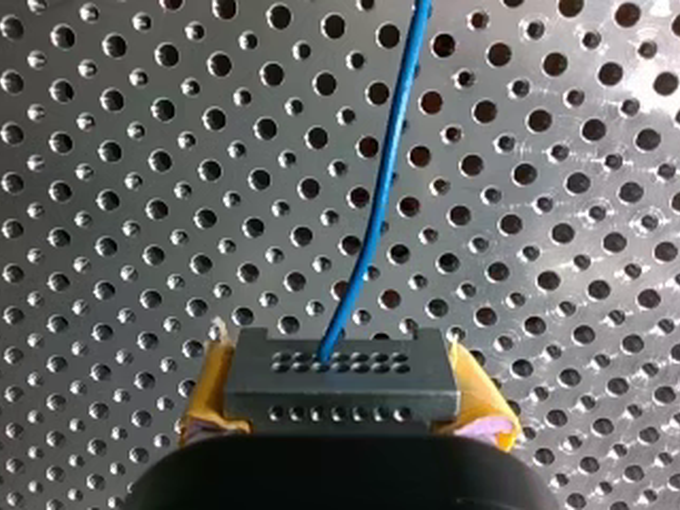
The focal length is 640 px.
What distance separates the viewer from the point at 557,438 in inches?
11.00

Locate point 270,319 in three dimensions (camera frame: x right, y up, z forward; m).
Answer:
(-0.030, -0.028, 0.272)

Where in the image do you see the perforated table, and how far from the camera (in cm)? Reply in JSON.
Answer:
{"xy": [39, 213], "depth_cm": 26.7}

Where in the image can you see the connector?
[343,377]

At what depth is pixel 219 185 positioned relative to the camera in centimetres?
25.5

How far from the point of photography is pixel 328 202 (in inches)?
10.03

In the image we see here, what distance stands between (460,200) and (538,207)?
0.101ft

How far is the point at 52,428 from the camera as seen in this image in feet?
0.98

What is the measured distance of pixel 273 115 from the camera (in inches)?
9.65

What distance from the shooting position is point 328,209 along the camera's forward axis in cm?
25.6

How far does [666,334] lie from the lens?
261 millimetres

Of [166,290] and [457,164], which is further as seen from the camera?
[166,290]

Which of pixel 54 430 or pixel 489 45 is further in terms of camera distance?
pixel 54 430

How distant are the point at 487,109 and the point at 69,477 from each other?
255 millimetres

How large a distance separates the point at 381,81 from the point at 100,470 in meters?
0.22

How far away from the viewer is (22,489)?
0.31 meters

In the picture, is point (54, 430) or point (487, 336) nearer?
point (487, 336)

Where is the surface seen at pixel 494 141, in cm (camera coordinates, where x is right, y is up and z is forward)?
(5.8, 4.3, 24.3)

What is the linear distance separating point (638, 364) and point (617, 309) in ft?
0.09
